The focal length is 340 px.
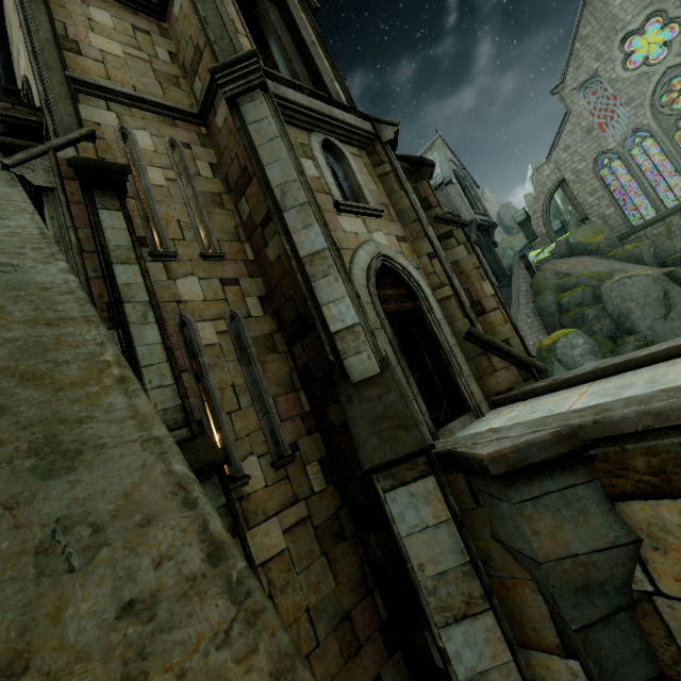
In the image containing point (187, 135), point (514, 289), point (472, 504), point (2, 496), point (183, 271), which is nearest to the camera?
point (2, 496)

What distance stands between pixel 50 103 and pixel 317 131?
5012 mm

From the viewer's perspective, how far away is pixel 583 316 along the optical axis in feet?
71.4

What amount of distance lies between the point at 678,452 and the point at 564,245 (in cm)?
3010

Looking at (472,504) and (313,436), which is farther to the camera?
(313,436)

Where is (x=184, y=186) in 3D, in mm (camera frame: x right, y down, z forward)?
(-3512, -3464, 7672)

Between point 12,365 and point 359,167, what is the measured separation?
28.2ft

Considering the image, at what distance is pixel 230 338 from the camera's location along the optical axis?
257 inches

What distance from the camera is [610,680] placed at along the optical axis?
10.7ft

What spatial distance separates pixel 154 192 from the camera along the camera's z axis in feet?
22.4

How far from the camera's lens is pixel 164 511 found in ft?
2.84

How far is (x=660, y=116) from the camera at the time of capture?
2584 centimetres

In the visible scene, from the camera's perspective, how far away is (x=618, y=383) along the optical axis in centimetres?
531

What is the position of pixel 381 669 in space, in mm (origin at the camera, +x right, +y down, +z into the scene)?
(692, 5561, 5750)

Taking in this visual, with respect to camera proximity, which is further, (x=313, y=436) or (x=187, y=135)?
(x=187, y=135)

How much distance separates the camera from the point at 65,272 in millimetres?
2105

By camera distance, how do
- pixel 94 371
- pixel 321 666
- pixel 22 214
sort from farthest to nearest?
pixel 321 666 > pixel 22 214 > pixel 94 371

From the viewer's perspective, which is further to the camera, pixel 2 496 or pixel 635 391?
pixel 635 391

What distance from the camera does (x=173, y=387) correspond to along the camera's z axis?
5.09m

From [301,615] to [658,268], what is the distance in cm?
2945

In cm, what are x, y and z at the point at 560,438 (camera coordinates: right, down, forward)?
(221, 99, 343)

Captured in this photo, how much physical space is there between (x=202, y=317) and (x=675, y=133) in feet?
121

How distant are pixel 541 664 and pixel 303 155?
356 inches
